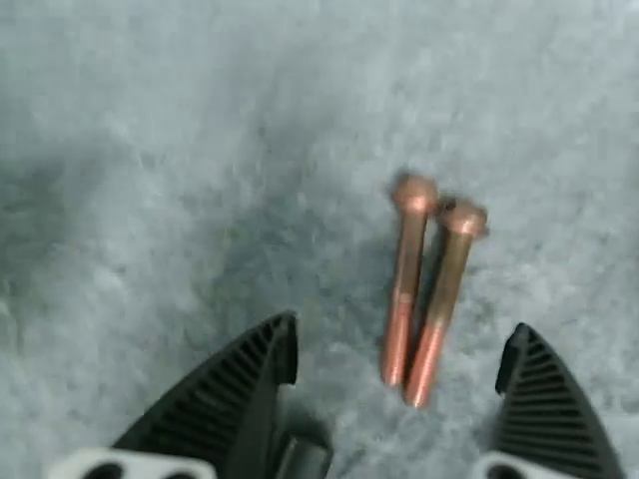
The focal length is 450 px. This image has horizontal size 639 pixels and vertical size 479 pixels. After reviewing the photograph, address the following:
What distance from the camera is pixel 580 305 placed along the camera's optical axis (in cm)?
16.6

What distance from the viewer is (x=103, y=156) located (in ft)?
0.691

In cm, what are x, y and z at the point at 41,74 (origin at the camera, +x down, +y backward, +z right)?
(-8.5, -23.3, -14.9)

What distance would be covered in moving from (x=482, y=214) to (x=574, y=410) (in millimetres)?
92

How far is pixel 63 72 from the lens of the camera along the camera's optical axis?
0.758 feet

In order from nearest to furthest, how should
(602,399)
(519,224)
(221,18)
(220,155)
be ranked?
(602,399) < (519,224) < (220,155) < (221,18)

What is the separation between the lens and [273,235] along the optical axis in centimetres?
18.8

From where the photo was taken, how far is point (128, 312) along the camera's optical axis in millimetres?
184

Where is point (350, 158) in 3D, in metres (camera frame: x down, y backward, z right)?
(-0.036, -0.196, 0.009)

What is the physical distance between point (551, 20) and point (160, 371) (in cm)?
22.9

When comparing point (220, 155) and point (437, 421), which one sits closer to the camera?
point (437, 421)

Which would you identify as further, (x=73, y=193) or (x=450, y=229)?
(x=73, y=193)

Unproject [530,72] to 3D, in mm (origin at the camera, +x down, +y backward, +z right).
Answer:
(-74, -201, 89)

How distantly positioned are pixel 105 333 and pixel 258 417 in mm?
114

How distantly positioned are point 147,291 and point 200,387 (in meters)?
0.104

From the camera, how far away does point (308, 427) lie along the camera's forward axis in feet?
0.532

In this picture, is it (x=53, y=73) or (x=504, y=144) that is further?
(x=53, y=73)

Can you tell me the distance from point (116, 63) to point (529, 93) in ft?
0.654

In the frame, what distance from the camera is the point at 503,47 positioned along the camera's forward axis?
206 mm

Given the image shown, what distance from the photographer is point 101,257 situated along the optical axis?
193 mm

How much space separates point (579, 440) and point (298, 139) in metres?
0.157

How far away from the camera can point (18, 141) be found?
0.220 metres

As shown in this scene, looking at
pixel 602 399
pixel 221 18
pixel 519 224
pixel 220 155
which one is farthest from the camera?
pixel 221 18
